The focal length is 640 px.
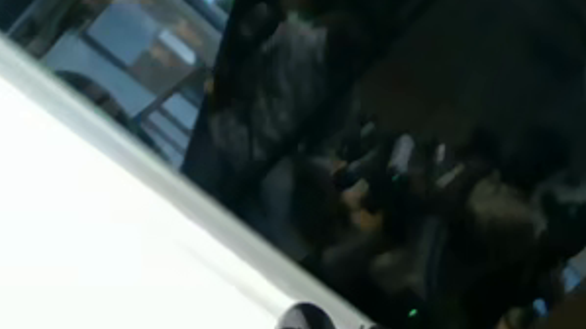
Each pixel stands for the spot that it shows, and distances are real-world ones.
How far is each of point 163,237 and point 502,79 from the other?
3.851ft

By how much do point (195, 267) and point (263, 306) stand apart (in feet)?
0.198

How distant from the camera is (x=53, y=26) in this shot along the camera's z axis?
1.387m

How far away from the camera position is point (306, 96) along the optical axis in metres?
1.500

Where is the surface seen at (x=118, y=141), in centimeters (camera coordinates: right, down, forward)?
(-12.3, -1.7, 46.2)

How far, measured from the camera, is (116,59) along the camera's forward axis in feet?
4.654

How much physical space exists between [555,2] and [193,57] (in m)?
0.822

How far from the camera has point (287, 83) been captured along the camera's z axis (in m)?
1.487

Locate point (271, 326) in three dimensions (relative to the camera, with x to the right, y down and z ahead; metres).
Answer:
(-0.015, 0.122, 0.490)

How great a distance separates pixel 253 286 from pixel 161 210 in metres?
0.089

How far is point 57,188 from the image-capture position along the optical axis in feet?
1.449

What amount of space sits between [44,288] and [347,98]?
1107 millimetres

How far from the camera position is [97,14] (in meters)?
1.388

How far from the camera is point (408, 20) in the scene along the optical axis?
1428 mm

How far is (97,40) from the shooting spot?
140.3cm

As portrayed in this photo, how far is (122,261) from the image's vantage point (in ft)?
1.515

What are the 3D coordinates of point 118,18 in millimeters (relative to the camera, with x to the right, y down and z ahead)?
(-376, -318, 1395)
